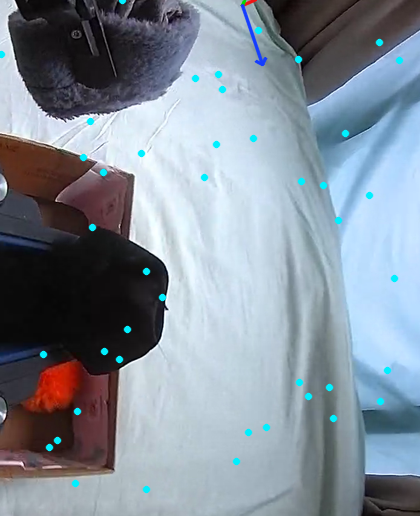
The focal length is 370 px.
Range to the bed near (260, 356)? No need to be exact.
Around 56 cm.
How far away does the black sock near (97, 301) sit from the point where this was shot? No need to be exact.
Depth: 9 cm.
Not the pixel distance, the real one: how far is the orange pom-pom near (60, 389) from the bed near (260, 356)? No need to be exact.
About 33 cm.
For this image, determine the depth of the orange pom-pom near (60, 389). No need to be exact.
It's 30 cm away.
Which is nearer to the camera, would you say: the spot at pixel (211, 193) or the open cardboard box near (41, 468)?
The nearer one is the open cardboard box near (41, 468).
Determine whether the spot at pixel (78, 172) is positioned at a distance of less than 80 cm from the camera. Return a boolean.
True
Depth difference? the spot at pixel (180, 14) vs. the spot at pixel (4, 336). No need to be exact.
The spot at pixel (180, 14) is farther by 9 cm.
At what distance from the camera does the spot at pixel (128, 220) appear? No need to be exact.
About 36 cm from the camera.
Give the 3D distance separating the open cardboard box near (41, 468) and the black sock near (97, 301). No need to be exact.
That's roughly 24 cm.
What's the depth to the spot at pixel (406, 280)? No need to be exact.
86 cm from the camera.
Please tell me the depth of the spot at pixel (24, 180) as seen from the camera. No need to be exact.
The depth is 37 cm.
